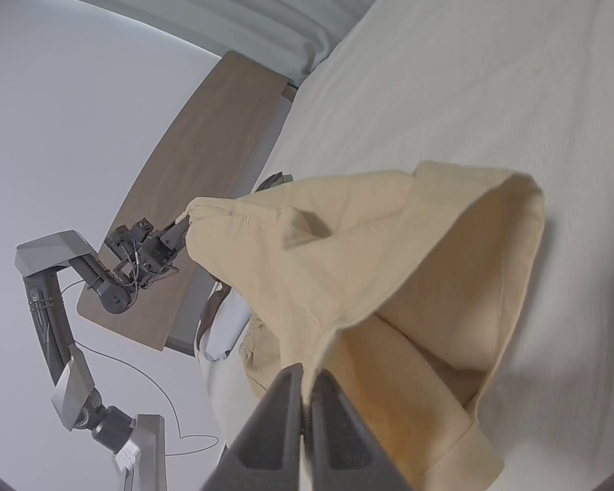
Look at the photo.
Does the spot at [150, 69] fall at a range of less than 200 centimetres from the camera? Yes.
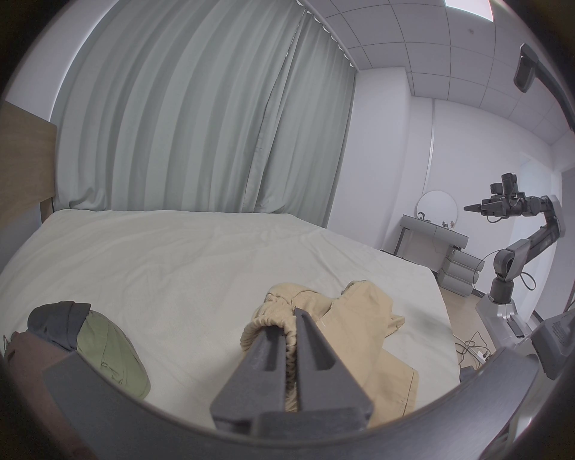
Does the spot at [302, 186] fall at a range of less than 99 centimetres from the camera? No.
